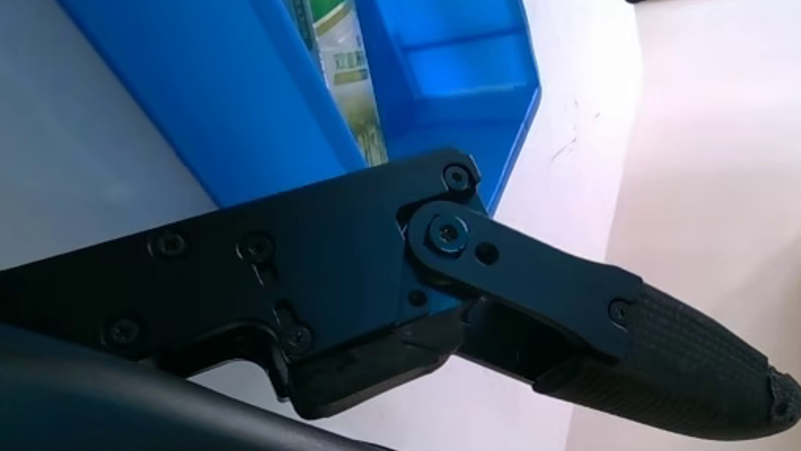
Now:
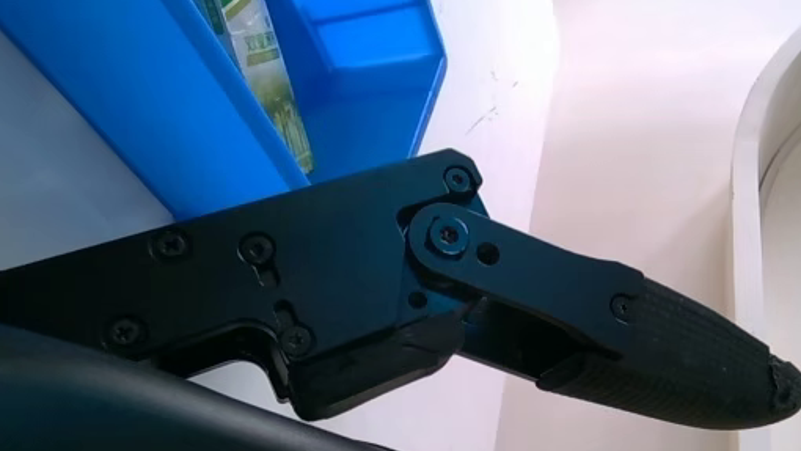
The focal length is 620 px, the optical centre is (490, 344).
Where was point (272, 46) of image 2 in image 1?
[361, 66]
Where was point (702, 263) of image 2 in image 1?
[781, 305]
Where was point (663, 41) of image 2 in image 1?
[750, 74]
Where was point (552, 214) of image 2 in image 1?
[627, 247]
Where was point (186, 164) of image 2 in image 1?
[269, 191]
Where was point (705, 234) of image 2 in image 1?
[788, 276]
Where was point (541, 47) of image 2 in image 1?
[625, 78]
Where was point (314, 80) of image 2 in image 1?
[402, 107]
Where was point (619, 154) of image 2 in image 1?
[698, 189]
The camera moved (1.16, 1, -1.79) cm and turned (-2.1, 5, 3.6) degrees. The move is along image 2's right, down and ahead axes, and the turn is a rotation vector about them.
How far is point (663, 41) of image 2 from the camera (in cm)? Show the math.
In image 1: (750, 74)
Lens distortion: small
Corrected for the turn = (750, 74) rotated by (2.1, -5, -3.6) degrees = (675, 41)
Parallax in x = 675 − 663 = 12 px
Pixels from centre = 675 − 490 = 185 px
Depth = (focal length × move right − pixels from centre × move ahead) ÷ parallax = (620 × 1.16 − 185 × (-1.79)) ÷ 12 = (719.2 − (-331.15)) ÷ 12 = 1050.35 ÷ 12 = 87.5 cm
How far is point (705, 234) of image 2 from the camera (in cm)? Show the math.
In image 1: (788, 276)
Lens distortion: small
Corrected for the turn = (788, 276) rotated by (2.1, -5, -3.6) degrees = (720, 239)
Parallax in x = 720 − 705 = 15 px
Pixels from centre = 720 − 490 = 230 px
Depth = (focal length × move right − pixels from centre × move ahead) ÷ parallax = (620 × 1.16 − 230 × (-1.79)) ÷ 15 = (719.2 − (-411.7)) ÷ 15 = 1130.9 ÷ 15 = 75.4 cm
